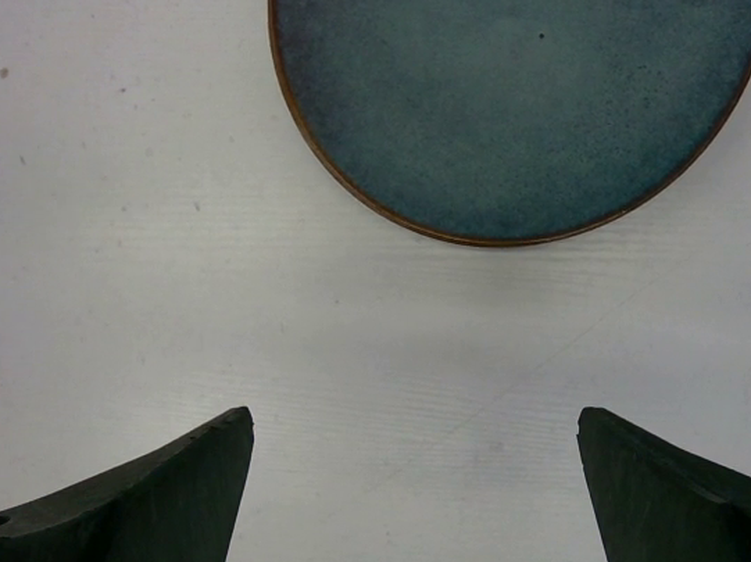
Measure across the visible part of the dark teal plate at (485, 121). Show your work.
True size ≈ 18.8 cm
Opposite edges: (297, 122), (722, 122)
Apparent size = 722 − 297 = 425 px
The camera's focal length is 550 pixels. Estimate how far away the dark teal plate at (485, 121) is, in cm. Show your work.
Distance from the camera = focal length × true size / apparent size = 550 × 18.8 / 425 = 24.3 cm
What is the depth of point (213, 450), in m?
0.122
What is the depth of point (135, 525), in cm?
8.8
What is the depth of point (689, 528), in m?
0.089
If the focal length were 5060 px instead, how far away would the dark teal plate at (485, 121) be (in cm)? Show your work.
Distance from the camera = focal length × true size / apparent size = 5060 × 18.8 / 425 = 223.8 cm
